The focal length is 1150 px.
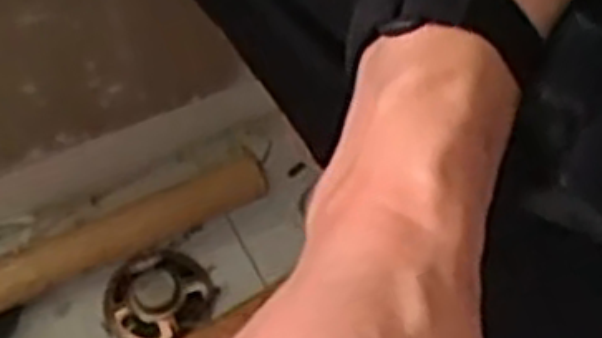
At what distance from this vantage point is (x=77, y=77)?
2.222 ft

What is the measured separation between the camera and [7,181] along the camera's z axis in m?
0.781

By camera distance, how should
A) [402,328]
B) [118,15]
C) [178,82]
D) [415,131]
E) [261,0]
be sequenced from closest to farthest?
[402,328]
[415,131]
[261,0]
[118,15]
[178,82]

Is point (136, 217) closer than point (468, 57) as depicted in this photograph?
No

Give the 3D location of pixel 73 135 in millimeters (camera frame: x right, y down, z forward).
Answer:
(-141, -21, 726)

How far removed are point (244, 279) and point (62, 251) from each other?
0.133 m

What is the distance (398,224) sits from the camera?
11.97 inches

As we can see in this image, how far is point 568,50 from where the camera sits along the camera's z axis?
34.1 centimetres

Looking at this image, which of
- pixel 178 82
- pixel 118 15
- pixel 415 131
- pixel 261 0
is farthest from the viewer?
pixel 178 82

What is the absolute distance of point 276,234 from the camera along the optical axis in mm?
841

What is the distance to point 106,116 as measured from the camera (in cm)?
72.1

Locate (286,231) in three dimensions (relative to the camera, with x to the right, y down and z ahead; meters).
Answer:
(-0.011, 0.046, 0.845)

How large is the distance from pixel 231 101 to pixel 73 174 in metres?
0.121

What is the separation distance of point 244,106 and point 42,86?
19.7 cm

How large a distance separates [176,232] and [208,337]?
87mm

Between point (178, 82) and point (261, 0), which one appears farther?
point (178, 82)

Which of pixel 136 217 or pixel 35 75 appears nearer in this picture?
pixel 35 75

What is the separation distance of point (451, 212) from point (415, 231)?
0.037 feet

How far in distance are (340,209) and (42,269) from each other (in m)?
0.472

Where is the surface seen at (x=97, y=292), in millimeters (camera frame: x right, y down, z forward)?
(-143, 87, 814)

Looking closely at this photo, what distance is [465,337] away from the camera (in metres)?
0.289

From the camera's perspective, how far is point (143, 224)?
0.771 m

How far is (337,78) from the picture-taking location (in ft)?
1.522
